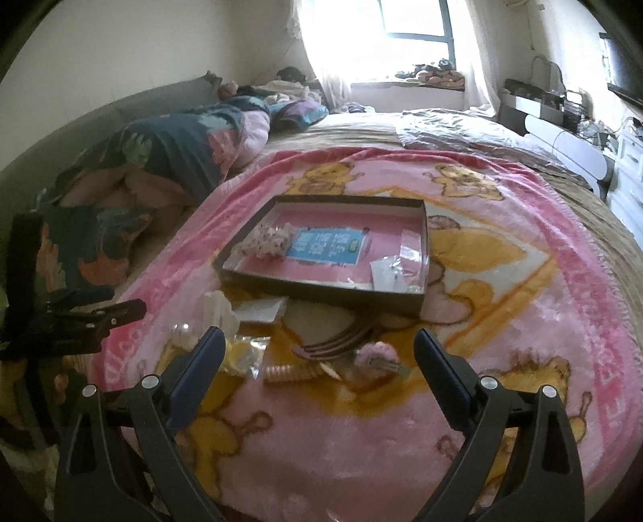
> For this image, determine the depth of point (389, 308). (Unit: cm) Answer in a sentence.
Point (389, 308) sits about 28.0 cm away.
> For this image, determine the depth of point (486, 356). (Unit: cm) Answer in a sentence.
Point (486, 356) sits about 21.0 cm away.
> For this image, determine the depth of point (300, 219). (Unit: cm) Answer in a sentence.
Point (300, 219) sits about 48.1 cm away.
